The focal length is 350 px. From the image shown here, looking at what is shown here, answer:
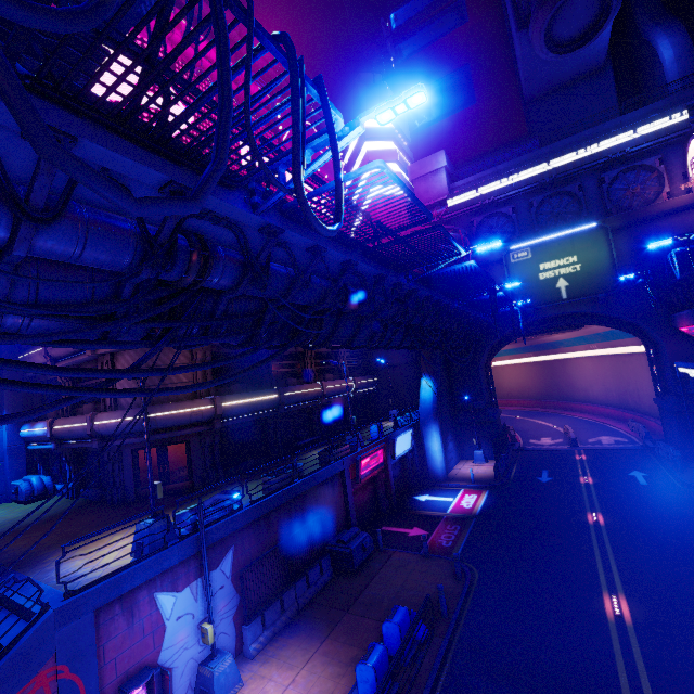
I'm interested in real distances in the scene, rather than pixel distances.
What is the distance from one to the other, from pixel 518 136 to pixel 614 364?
28261 mm

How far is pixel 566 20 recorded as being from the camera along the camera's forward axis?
86.4 ft

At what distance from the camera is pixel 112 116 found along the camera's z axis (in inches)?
160

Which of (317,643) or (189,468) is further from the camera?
(189,468)

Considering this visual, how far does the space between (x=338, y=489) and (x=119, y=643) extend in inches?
434

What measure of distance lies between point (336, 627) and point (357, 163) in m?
39.4

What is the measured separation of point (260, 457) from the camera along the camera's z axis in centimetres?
2241

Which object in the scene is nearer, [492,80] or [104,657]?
[104,657]

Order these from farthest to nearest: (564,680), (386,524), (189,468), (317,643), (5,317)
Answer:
(386,524) > (189,468) > (317,643) > (564,680) > (5,317)

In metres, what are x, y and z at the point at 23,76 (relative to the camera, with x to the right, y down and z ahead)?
(-3.20, -2.67, 3.43)

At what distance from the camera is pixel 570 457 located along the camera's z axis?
1163 inches

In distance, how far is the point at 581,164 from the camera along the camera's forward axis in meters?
28.9

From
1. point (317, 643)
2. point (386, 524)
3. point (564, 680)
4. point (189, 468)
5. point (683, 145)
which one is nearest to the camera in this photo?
point (564, 680)

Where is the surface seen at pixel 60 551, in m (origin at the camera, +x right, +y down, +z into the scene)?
(-10.26, 7.31, 12.41)

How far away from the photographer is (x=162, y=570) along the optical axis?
10.2 meters

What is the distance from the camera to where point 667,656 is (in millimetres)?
10039

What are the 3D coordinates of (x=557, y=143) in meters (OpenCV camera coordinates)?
(19.45, -18.75, 32.00)

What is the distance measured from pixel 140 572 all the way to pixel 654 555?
19656 millimetres

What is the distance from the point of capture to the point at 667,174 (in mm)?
27375

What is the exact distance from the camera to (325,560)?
52.5ft

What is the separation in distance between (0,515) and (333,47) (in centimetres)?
5855

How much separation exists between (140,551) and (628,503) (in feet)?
79.6

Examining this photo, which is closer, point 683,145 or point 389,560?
point 389,560
